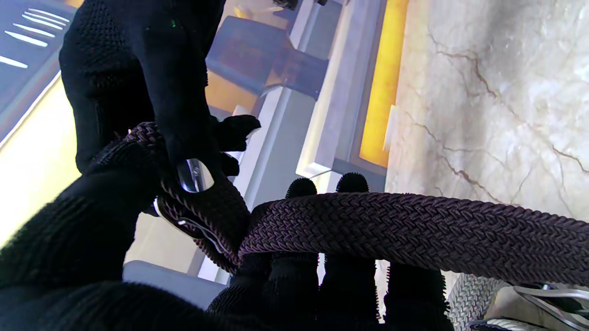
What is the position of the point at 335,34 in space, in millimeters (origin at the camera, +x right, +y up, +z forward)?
(115, 341, 611)

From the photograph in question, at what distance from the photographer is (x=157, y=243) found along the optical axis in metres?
0.385

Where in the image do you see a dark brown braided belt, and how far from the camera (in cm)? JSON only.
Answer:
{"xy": [414, 231], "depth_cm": 8.3}

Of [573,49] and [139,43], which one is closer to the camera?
[139,43]

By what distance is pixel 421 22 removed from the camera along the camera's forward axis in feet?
1.807

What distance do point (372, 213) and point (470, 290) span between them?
6.78 inches

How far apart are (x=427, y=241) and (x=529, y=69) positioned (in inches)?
10.06

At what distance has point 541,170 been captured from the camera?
0.626 feet

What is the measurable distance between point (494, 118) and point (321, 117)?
1.016ft

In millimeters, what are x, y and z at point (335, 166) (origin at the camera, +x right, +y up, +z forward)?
(94, 15, 498)

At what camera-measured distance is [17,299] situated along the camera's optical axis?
0.154 feet

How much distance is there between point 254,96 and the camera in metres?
0.510

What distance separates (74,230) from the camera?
60 mm

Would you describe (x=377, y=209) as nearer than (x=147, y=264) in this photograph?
Yes

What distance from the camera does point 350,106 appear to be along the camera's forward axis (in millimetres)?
548

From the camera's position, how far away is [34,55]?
1.475 feet
